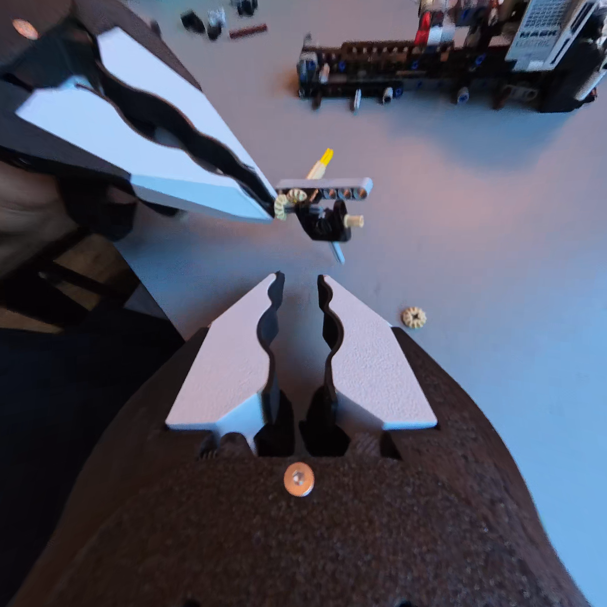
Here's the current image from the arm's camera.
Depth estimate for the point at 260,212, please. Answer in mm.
133 millimetres

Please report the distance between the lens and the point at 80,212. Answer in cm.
12.8 centimetres

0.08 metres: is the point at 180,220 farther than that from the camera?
yes

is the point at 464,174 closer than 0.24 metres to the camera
yes

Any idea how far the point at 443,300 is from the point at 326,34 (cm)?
28.3 centimetres

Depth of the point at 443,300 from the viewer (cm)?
15.4 centimetres

